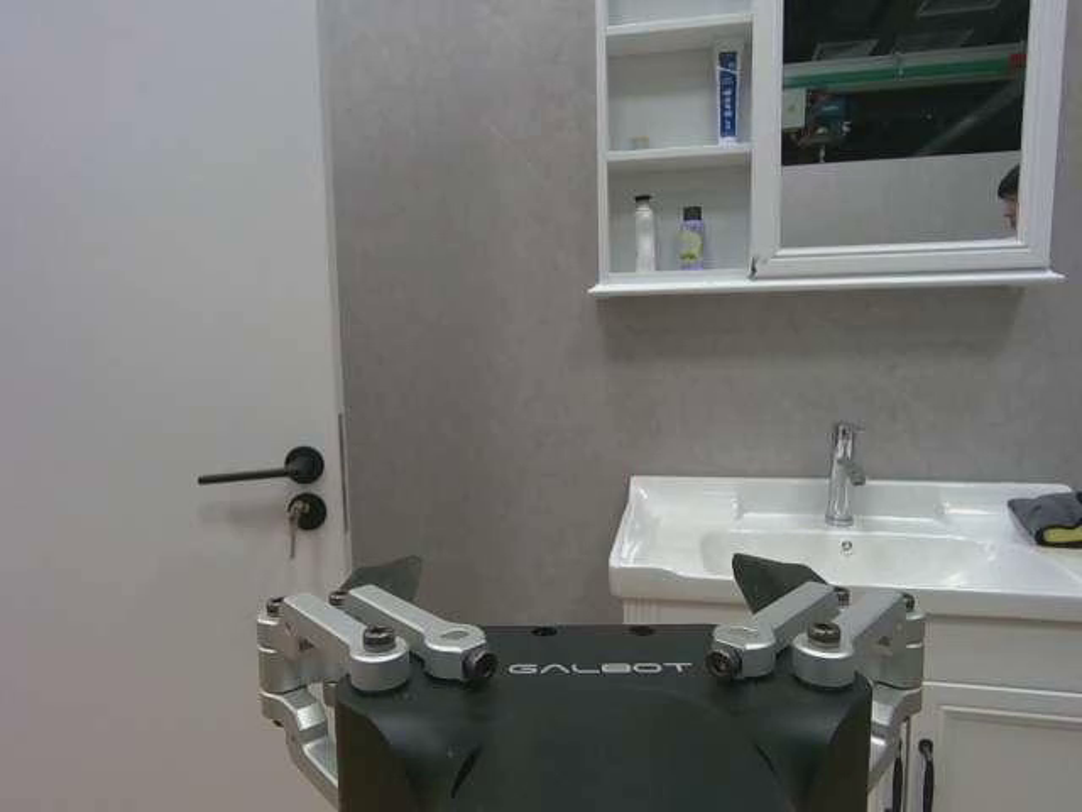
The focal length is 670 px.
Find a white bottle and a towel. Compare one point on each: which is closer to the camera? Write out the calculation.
White bottle: at (644, 215), depth ≈ 116.8 cm
Towel: at (1050, 516), depth ≈ 101.6 cm
Depths: 101.6 < 116.8
Closer: towel
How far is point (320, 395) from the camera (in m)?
0.812
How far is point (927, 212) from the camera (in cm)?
108.8
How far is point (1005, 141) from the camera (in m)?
1.043
